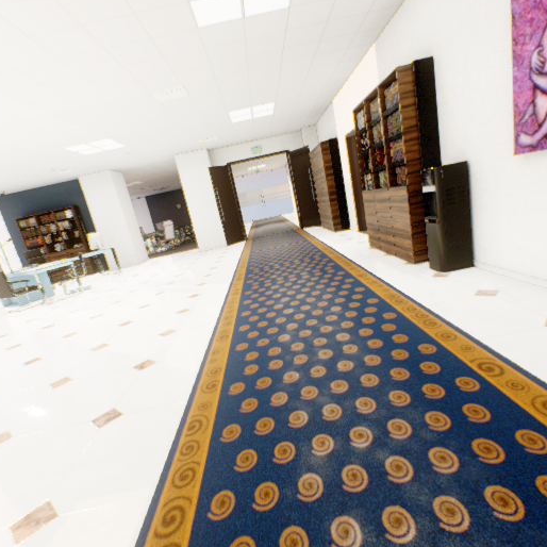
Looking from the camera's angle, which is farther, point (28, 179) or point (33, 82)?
point (28, 179)

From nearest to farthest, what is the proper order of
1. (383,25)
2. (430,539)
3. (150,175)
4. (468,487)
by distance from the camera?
(430,539)
(468,487)
(383,25)
(150,175)

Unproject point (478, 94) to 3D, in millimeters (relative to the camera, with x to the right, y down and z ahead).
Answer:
(1858, -1610, 3179)

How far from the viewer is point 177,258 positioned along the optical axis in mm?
10800

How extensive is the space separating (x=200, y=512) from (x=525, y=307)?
2555 millimetres

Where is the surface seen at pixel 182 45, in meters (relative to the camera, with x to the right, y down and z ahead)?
(-1.04, -2.59, 4.06)

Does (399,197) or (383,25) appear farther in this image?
(383,25)

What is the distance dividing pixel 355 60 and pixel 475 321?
508 cm

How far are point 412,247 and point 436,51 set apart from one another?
81.1 inches

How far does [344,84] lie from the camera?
702 centimetres

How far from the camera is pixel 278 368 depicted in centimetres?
233

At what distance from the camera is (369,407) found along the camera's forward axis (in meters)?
1.73

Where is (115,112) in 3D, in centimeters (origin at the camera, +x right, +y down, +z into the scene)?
(-259, -262, 576)

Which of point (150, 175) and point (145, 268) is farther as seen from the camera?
point (150, 175)

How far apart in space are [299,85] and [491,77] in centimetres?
414

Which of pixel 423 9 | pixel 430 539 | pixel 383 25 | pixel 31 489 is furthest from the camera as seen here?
pixel 383 25

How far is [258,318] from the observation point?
11.3 feet

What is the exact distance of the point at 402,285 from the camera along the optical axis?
3.56 metres

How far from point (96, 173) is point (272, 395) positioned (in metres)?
10.9

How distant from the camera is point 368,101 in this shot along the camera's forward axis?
4956 mm

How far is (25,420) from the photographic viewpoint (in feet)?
7.77

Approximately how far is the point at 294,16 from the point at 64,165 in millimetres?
7285

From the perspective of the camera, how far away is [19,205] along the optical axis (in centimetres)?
1114
